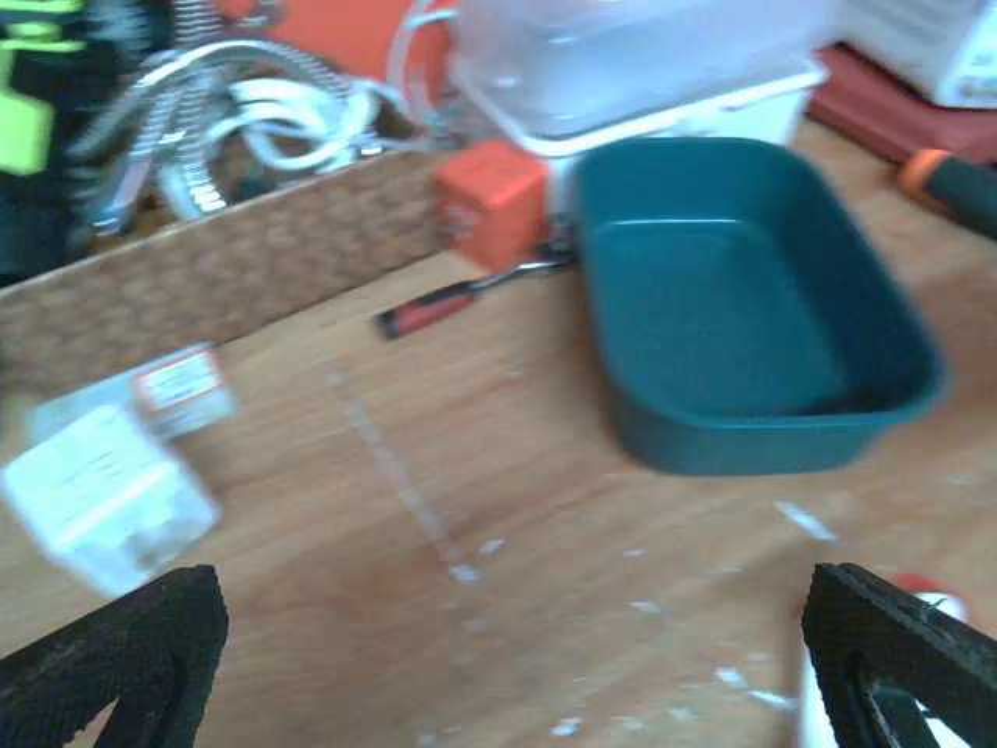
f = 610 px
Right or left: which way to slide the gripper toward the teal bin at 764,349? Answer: right
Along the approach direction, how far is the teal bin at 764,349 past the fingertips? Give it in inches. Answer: 10.9
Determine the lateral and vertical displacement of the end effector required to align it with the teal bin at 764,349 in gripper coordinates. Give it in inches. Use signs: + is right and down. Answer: [6.1, 2.8]
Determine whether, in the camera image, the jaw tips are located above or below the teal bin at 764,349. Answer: below
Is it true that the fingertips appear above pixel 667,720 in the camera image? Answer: yes
